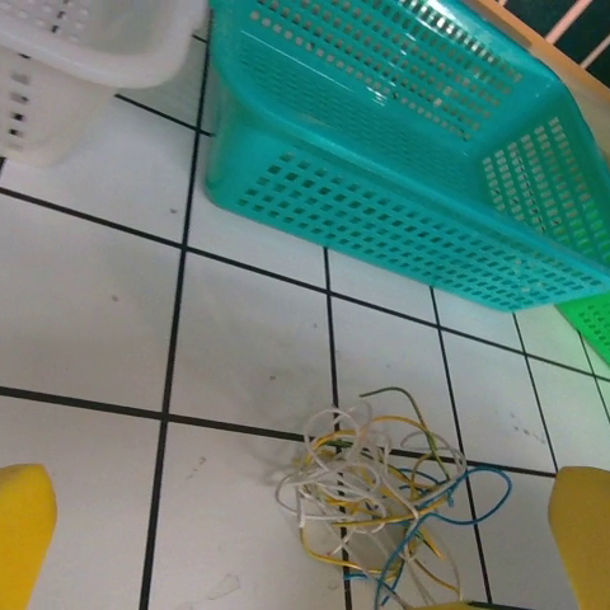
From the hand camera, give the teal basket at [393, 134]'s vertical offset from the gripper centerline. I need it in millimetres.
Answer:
9 millimetres up
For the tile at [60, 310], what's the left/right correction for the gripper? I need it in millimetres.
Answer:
111 millimetres to the left
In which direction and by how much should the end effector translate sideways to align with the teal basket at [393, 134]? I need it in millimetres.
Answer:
89 millimetres to the right
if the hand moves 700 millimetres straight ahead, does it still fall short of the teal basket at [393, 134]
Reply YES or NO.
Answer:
NO
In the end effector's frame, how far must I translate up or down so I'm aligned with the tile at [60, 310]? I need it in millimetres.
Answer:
33 millimetres down
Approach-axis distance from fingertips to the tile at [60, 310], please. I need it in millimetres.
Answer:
140 millimetres
